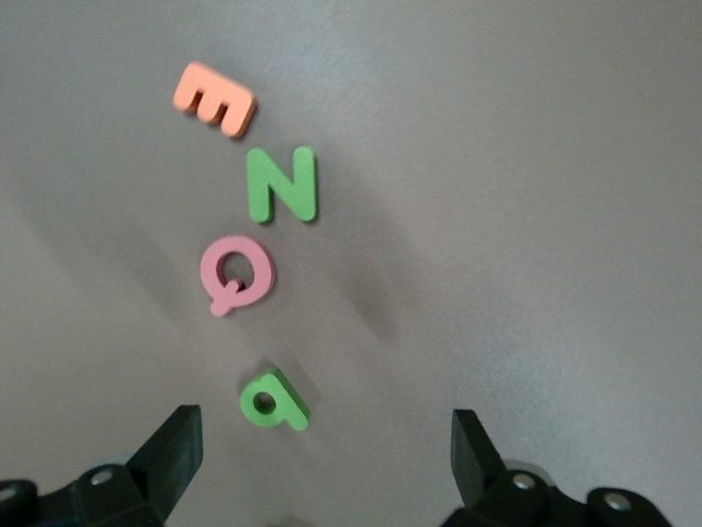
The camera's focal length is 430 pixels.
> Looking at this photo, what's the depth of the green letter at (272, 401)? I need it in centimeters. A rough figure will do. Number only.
21
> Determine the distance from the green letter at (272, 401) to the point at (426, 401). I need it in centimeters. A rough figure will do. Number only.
8
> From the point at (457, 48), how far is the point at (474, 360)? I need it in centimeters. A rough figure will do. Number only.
14
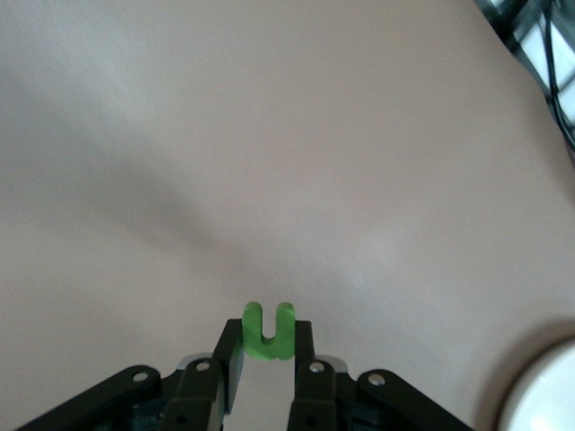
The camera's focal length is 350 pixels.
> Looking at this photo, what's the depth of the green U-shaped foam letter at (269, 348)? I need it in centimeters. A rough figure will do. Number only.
15
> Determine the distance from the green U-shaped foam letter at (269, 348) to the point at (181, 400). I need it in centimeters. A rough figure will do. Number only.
6
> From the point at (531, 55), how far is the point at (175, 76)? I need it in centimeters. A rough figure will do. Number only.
29
